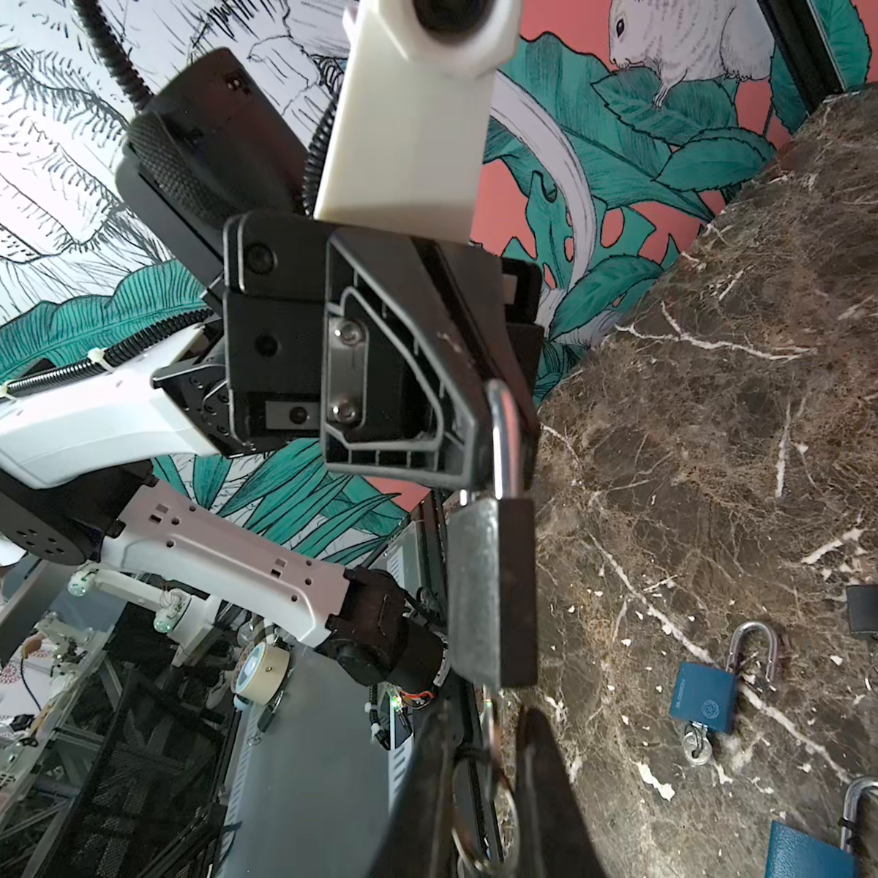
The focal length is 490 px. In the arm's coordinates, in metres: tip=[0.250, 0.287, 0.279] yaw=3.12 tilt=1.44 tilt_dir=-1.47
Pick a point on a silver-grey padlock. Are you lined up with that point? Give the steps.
Silver-grey padlock: pixel (491, 594)
Going straight down, the gripper lands: below the image
Offset right in the image ≈ 0.023 m
Offset up in the image ≈ 0.005 m
Image right, in the arm's axes = (cos(yaw), sin(yaw)) = (cos(3.12), sin(3.12)) = (-1.000, 0.022)
Image up, in the arm's axes = (-sin(yaw), cos(yaw)) = (-0.022, -1.000)
Move = offset right × image right + offset up × image up = 0.023 × (-1.000, 0.022) + 0.005 × (-0.022, -1.000) = (-0.023, -0.004) m
New position = tip + move = (0.250, 0.287) + (-0.023, -0.004) = (0.227, 0.283) m
Distance to move = √((-0.023)² + (-0.004)²) = 0.023 m
Lined up (within 0.02 m)? 0.023 ≥ 0.02, so no
